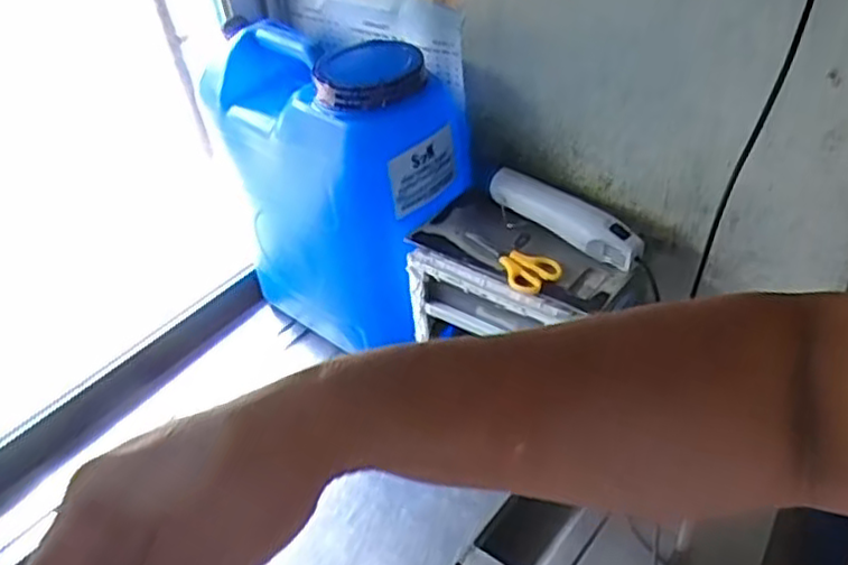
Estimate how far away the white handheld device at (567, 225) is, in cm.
83.6
